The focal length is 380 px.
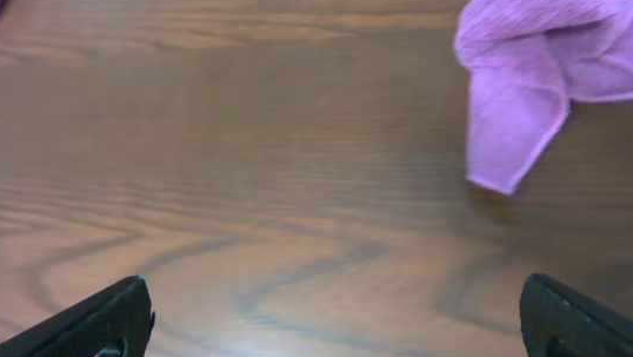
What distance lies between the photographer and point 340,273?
0.26 m

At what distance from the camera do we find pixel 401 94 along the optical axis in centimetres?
29.5

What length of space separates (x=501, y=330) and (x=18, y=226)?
39.5cm

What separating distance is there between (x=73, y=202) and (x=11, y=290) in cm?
8.3

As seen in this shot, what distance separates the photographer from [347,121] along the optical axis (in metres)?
0.30

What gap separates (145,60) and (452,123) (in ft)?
0.96

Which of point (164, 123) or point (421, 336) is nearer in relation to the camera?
point (421, 336)

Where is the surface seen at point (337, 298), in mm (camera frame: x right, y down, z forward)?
(14, 81, 260)

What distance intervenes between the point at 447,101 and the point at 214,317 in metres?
0.23

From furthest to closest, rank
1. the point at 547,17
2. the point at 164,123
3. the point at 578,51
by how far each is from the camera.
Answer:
1. the point at 164,123
2. the point at 578,51
3. the point at 547,17

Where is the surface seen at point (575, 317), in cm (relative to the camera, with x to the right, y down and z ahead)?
(4.9, 2.6, 7.1)

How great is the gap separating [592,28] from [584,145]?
0.07m

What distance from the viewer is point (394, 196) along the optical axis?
10.70 inches

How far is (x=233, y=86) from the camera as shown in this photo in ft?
1.11

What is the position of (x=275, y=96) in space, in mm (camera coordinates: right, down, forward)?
(-34, -70, 324)

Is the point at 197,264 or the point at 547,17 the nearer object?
the point at 547,17

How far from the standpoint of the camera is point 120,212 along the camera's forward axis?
12.72 inches

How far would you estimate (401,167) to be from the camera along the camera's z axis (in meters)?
0.28

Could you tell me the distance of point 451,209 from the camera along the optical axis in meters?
0.26

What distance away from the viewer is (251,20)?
1.171 ft

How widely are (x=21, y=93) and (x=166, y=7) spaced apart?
6.87 inches

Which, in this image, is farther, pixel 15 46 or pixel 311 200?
pixel 15 46

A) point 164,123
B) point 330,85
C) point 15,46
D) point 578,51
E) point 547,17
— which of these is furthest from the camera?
point 15,46
